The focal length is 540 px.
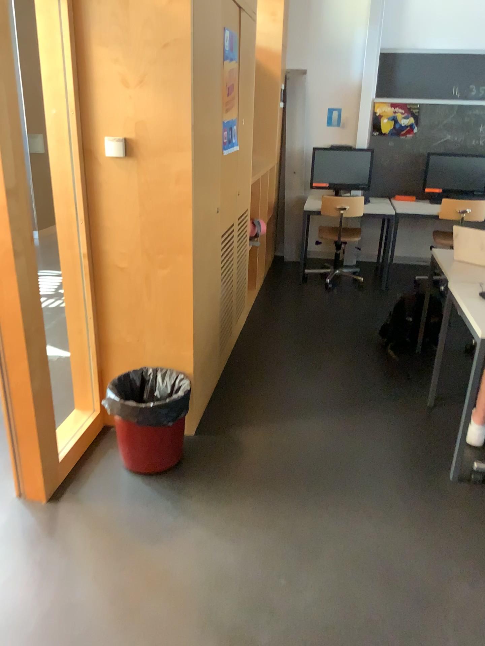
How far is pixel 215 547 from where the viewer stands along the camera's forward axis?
2041 mm

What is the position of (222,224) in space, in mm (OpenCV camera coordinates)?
(-103, -491, 2889)

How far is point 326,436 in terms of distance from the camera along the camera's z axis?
2766 mm

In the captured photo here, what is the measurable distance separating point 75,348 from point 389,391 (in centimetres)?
185

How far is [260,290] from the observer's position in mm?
4922

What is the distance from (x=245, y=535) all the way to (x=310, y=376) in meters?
1.46

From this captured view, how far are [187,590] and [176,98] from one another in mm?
1811

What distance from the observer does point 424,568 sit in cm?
198

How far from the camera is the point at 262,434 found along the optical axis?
2773mm

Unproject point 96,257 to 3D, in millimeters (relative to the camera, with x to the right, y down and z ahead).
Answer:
(-655, -264, 2420)

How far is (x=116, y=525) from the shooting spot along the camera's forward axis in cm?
213

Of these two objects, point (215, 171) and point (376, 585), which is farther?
point (215, 171)

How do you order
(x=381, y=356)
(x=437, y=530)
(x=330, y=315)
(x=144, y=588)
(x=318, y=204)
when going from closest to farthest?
(x=144, y=588), (x=437, y=530), (x=381, y=356), (x=330, y=315), (x=318, y=204)

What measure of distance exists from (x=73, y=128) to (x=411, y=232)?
11.7ft

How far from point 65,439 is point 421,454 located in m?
1.72

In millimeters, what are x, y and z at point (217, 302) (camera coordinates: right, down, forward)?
(-135, -73, 3000)

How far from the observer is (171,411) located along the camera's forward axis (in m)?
2.29

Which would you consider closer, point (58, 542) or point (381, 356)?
point (58, 542)

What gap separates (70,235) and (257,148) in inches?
82.3

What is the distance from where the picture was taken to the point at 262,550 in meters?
2.04

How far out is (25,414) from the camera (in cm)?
206

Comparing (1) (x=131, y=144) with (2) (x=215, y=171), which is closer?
(1) (x=131, y=144)

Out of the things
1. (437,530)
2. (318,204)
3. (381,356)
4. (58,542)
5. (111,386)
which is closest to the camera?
(58,542)
